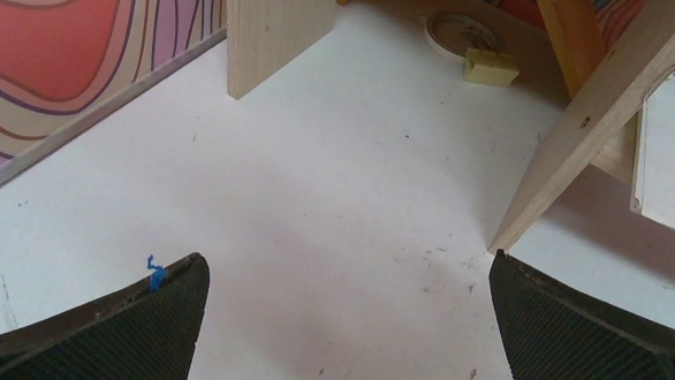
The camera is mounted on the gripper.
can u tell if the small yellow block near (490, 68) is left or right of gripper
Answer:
Right
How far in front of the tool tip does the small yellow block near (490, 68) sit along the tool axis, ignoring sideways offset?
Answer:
About 32.1 centimetres
